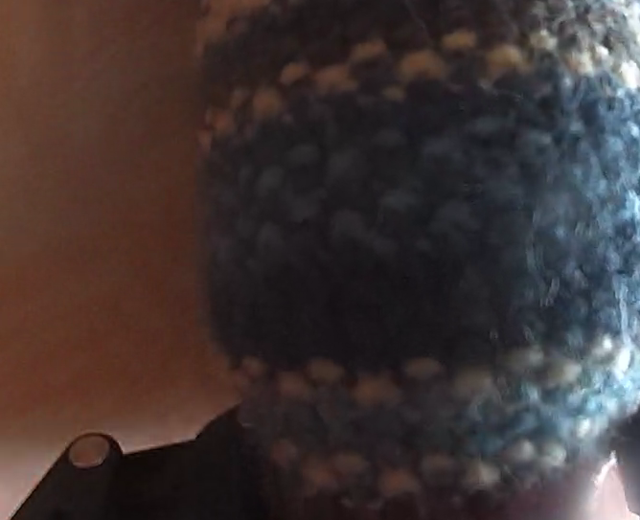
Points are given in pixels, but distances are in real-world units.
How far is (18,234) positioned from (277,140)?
72 mm

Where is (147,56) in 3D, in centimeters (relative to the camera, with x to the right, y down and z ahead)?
(-3.6, -3.8, 10.9)

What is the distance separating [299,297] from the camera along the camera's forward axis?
0.065 meters

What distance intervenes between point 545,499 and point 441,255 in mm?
36

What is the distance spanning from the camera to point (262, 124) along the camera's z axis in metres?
0.065

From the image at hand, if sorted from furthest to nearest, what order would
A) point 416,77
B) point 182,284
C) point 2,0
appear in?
point 182,284 > point 2,0 > point 416,77

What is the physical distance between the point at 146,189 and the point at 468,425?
0.081m

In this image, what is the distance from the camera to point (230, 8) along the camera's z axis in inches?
2.65

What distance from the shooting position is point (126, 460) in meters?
0.085

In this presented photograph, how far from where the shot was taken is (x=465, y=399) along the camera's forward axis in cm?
6.1

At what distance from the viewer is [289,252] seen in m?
0.064

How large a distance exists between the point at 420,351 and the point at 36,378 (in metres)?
0.091

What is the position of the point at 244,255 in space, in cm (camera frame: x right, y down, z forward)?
(-0.9, 0.0, 6.9)

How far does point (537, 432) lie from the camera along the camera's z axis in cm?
6.4

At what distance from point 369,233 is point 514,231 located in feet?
0.049

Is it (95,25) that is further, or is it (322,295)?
(95,25)

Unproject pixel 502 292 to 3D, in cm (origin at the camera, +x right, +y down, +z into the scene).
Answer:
(1.9, 0.4, 5.9)

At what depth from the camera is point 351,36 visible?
0.060 meters

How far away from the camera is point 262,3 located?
0.064 metres

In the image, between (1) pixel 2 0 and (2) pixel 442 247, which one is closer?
(2) pixel 442 247

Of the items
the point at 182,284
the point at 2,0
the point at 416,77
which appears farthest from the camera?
the point at 182,284

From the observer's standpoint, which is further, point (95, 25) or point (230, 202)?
point (95, 25)

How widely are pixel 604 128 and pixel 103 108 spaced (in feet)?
0.293
